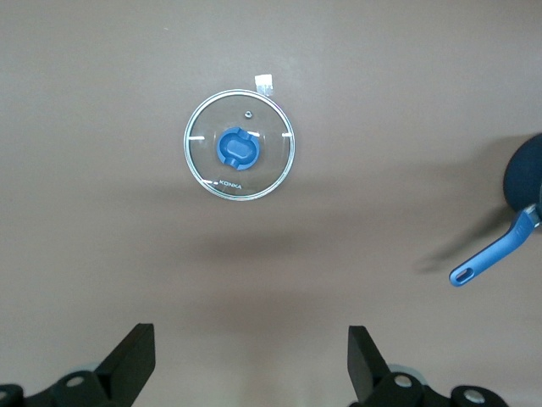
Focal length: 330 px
Find the depth of the spot at (178, 48). Report lengths in millimetres. Digits only. 474
Report the depth value at the spot at (117, 276). Report lengths in millimetres. Digits only. 556
How far from the camera would you say the spot at (469, 186) is (millimetres)? Digits only. 554
Which one is farther, camera-wise: the spot at (151, 13) or the spot at (91, 238)? spot at (91, 238)
Depth of the spot at (418, 165) from the viewer (millimetres)? Digits only. 540
Estimate how far from the lens the spot at (70, 214) is. Report lengths in millimetres. Digits only. 524
